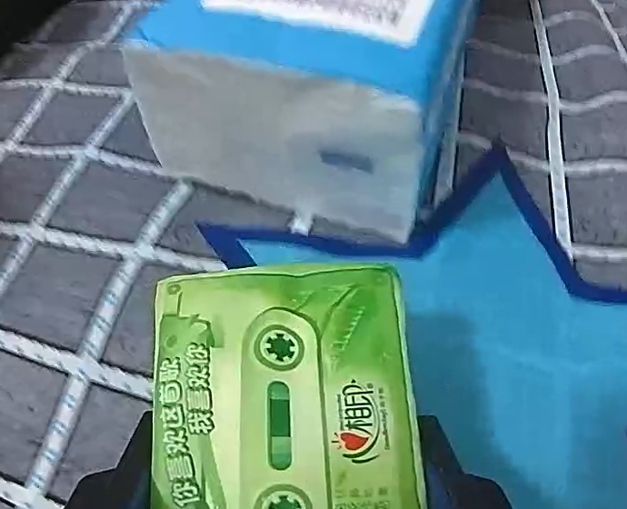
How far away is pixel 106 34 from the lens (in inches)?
10.00

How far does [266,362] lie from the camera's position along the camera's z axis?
103 mm

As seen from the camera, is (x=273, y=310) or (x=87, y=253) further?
(x=87, y=253)

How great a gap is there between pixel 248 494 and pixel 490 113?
17.5 cm

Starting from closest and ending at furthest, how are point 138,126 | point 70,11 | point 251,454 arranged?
point 251,454, point 138,126, point 70,11

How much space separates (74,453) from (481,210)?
14.2 centimetres

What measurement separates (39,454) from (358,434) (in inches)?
3.44

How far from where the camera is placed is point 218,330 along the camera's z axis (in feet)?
0.350

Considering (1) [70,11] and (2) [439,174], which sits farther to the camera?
(1) [70,11]

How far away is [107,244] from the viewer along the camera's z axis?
0.546 feet

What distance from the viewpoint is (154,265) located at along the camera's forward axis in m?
0.161

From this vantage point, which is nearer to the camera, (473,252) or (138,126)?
(473,252)

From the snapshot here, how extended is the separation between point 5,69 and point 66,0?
0.070 metres

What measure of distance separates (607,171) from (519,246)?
5.5 centimetres

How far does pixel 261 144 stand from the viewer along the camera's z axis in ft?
0.520

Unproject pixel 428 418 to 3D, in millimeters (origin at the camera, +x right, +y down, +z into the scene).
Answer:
(23, 32, 106)

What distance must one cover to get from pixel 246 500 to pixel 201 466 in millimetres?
10

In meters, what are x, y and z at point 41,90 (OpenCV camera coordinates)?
(-0.122, -0.076, 0.224)

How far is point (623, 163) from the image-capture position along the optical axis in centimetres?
18.5

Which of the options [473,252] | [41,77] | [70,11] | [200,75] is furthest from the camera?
[70,11]

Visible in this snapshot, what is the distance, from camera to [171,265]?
161 mm

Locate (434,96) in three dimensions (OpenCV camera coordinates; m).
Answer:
(0.032, -0.041, 0.140)

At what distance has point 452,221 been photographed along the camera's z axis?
174 mm
